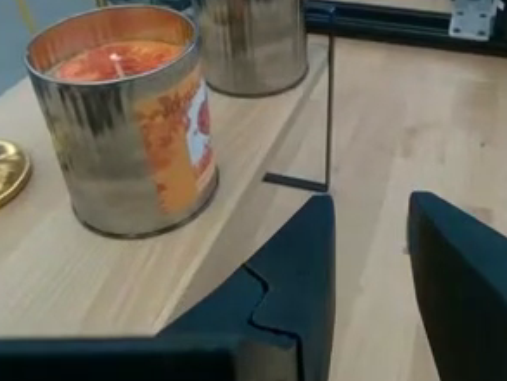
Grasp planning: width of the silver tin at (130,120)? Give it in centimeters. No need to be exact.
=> 7 centimeters
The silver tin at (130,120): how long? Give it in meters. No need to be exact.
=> 0.11 meters
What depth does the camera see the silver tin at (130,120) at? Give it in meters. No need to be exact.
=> 0.23 meters
